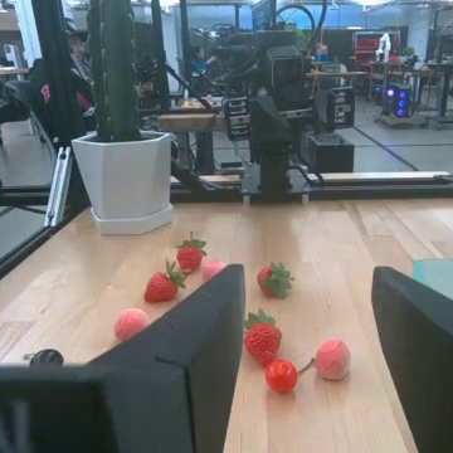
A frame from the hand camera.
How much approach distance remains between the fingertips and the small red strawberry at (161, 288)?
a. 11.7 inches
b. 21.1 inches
a

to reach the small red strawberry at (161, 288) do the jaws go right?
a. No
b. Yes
a

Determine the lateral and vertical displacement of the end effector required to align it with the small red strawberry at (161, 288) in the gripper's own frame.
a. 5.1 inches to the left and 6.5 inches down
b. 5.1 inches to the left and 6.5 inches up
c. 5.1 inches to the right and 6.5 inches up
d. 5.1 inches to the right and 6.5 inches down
a

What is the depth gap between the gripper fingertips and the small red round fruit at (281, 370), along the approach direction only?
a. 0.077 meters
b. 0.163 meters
b

